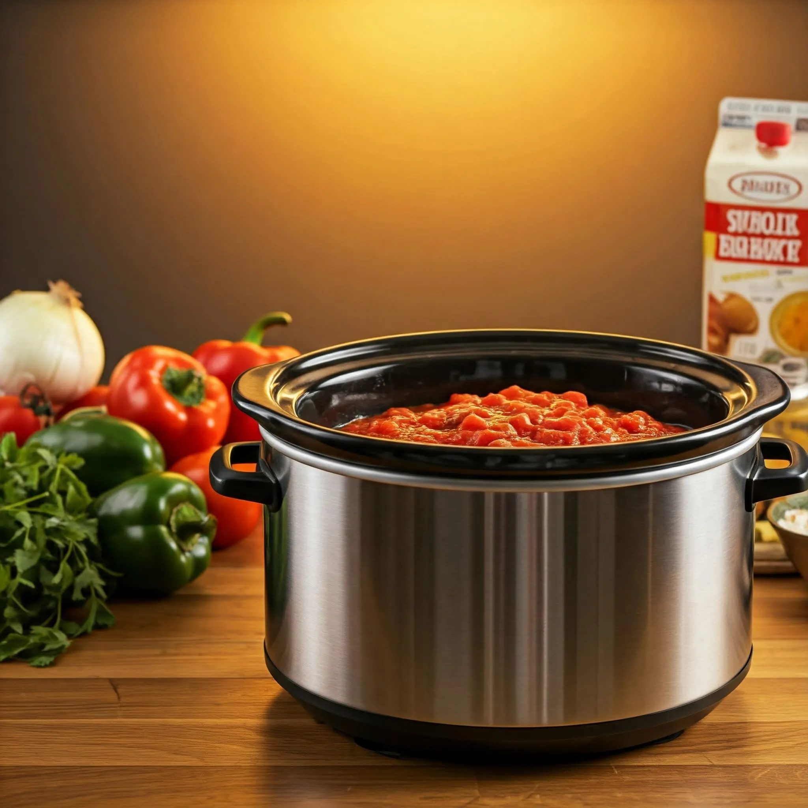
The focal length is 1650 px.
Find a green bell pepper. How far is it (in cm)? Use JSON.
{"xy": [103, 448], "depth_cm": 115.1}
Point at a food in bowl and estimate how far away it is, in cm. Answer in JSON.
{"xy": [513, 421], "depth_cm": 95.1}
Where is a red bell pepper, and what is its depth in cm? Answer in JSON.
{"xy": [242, 361], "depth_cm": 138.5}
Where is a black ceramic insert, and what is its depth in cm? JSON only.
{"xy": [500, 366], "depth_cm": 106.8}
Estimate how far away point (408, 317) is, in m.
1.76
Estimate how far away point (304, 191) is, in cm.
172.0
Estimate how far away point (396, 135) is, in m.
1.69
